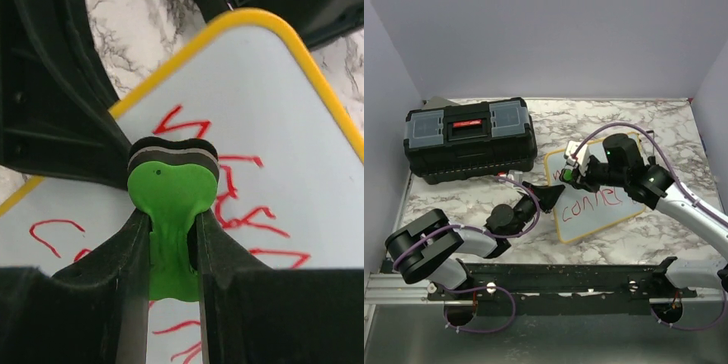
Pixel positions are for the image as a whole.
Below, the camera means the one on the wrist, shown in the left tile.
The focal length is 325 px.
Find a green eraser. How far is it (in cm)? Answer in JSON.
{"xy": [171, 184], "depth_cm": 12.2}
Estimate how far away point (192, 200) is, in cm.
12.5
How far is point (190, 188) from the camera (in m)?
0.123
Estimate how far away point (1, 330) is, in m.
0.032
